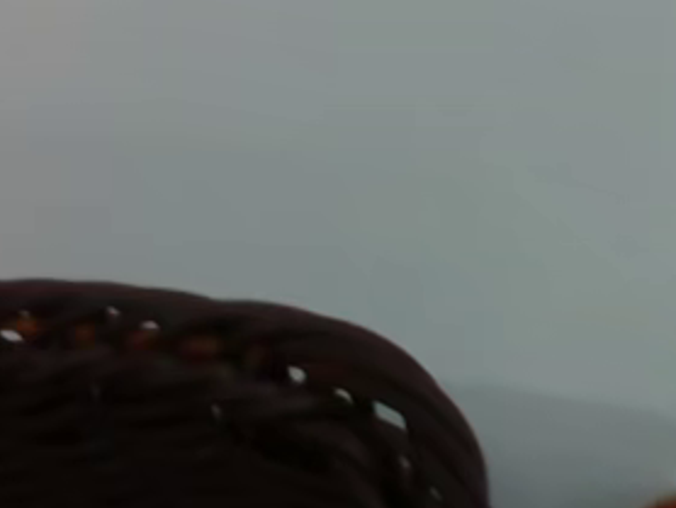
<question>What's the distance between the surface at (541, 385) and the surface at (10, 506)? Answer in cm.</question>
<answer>Somewhere around 10.3cm.</answer>
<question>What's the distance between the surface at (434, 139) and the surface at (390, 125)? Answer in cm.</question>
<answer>Somewhere around 1.3cm.</answer>
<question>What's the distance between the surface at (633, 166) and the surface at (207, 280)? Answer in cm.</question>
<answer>Somewhere around 10.1cm.</answer>
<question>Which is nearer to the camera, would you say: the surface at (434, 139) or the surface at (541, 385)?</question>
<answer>The surface at (541, 385) is closer.</answer>
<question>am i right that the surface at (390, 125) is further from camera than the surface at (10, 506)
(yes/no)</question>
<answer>Yes</answer>
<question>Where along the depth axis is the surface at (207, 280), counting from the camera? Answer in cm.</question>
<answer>Around 34.5cm.</answer>
